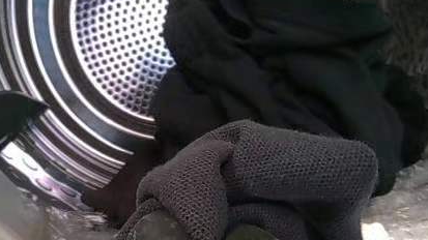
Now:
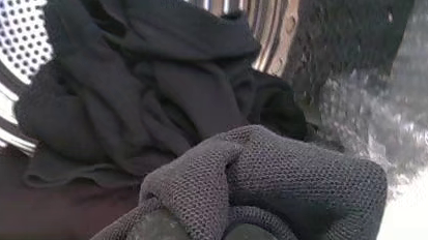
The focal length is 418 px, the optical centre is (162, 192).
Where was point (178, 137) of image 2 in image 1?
[316, 120]
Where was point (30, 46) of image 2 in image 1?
[123, 72]
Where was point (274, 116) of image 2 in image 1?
[394, 104]
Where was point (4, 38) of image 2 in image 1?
[100, 68]
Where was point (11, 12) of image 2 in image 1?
[105, 44]
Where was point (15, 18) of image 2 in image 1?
[108, 48]
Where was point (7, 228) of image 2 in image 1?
hidden
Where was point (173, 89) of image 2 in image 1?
[306, 77]
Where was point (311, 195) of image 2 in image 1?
on the gripper
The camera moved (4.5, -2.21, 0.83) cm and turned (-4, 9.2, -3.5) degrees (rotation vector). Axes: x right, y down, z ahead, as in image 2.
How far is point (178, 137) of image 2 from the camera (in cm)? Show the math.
Match in image 1: (316, 120)
Lens distortion: small
Corrected for the turn = (316, 120) rotated by (4, -9.2, 3.5) degrees = (250, 101)
Parallax in x = 250 - 178 = 72 px
Pixels from centre = 250 - 162 = 88 px
Depth = (focal length * move right - pixels from centre * move ahead) / parallax = (418 * 4.5 - 88 * 0.83) / 72 = (1881 - 73.04) / 72 = 1807.96 / 72 = 25.1 cm
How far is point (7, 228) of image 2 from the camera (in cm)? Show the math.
Match in image 1: hidden, so can't triangulate
Depth by eye ≈ 22.8 cm
